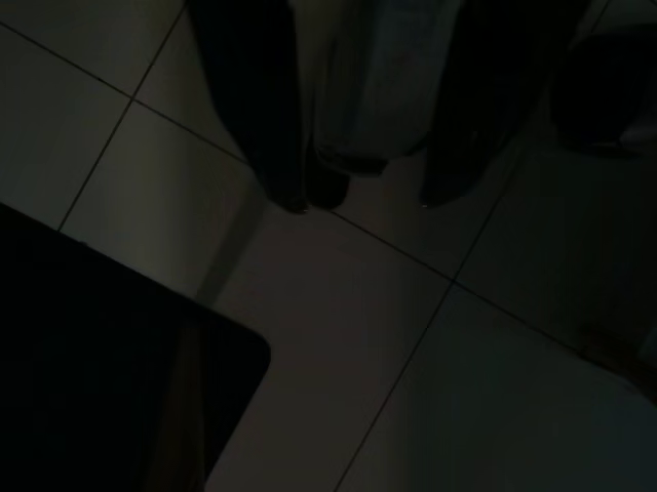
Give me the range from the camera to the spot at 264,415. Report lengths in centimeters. Around 64.8 cm.
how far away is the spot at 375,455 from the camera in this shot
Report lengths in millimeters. The camera is 680 mm from the spot at 375,455.
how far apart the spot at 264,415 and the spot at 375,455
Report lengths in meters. Looks like 0.201 m.
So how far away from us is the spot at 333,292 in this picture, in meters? 0.634 m or so.
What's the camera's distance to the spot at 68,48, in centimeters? Somewhere near 56.2 cm.
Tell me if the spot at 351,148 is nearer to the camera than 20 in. Yes
